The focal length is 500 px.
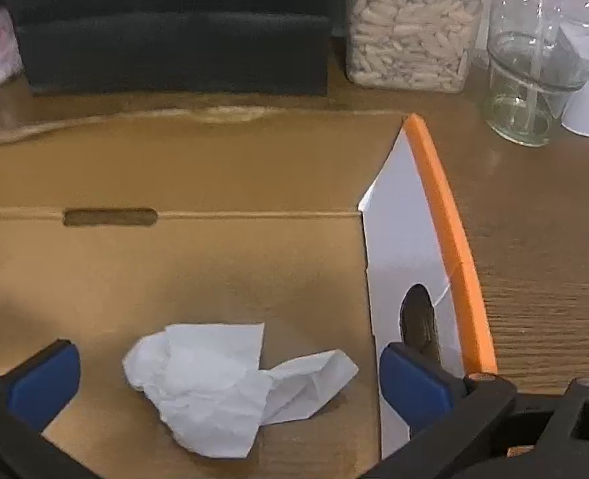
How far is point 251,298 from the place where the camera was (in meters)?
0.245

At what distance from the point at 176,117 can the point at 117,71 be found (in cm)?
17.6

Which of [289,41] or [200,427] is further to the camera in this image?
[289,41]

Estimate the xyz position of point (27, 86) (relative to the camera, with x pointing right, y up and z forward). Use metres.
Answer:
(-0.240, 0.141, 0.390)

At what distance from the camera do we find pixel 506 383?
0.091 m

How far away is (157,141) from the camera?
0.241 metres

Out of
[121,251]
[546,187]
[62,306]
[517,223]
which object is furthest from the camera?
[546,187]

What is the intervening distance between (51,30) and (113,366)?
0.279 metres

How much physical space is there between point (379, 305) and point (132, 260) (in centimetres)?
13.2

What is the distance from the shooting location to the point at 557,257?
26.5cm

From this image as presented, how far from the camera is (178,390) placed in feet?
0.627

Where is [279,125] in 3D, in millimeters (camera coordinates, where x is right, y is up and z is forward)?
(-7, 55, 236)

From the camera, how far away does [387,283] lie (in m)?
0.227

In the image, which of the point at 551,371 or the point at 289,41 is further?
the point at 289,41

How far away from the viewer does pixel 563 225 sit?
0.925 ft

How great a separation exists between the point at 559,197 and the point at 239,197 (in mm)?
211

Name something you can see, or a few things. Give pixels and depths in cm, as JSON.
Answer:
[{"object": "box", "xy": [443, 202], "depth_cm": 18.8}]

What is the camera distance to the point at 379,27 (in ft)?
1.092
